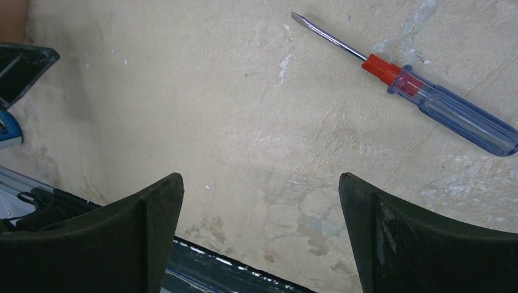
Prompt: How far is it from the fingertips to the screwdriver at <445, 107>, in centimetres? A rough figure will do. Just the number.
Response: 12

